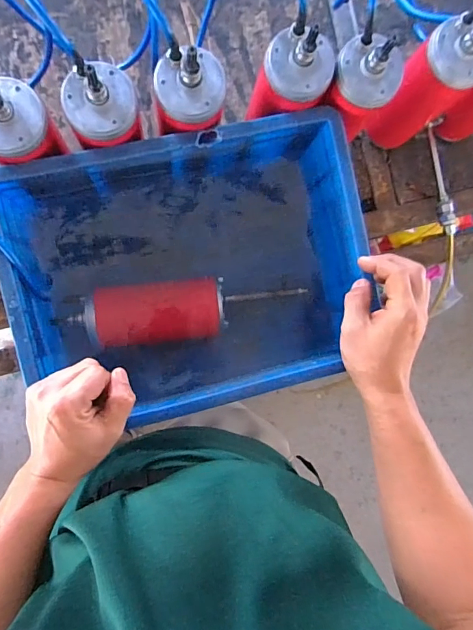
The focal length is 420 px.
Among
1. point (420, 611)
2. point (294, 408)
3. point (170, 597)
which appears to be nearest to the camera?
point (170, 597)

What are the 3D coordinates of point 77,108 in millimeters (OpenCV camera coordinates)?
(-157, -203, 415)

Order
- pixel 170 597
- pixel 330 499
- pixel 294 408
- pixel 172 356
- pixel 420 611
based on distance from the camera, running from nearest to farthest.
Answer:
pixel 170 597 → pixel 420 611 → pixel 330 499 → pixel 172 356 → pixel 294 408

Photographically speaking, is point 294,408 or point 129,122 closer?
point 129,122

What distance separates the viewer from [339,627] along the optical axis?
21.9 centimetres

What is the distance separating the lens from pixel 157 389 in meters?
0.542

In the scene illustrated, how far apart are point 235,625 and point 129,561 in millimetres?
101

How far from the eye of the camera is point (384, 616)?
0.756 feet

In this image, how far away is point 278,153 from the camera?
540 millimetres

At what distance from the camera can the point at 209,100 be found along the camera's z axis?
0.438 m

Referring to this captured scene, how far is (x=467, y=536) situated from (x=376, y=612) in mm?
200

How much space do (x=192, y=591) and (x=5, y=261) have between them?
0.351 m

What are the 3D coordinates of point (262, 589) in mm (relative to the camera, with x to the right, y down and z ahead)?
(16, 170, 251)

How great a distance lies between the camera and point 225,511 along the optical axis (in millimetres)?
324

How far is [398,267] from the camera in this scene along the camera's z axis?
437 millimetres

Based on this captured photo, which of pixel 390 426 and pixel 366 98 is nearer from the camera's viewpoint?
pixel 390 426

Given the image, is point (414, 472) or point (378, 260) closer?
point (414, 472)

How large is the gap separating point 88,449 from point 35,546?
9.3 cm

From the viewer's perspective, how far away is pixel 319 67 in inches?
17.84

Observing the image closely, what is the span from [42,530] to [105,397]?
12.9 cm

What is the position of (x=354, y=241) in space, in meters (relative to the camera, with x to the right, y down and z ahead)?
(0.134, -0.083, 0.488)

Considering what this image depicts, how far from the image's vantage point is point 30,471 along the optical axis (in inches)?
14.71

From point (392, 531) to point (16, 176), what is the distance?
52.5 cm
